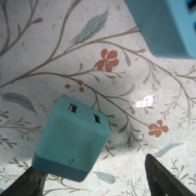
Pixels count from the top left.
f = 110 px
How wide does the hand have to open to take the teal plug at column 71, row 142? Report lengths in cm. Reply in plain English.
Answer:
Edge to edge, the teal plug at column 71, row 142 spans 3.8cm.
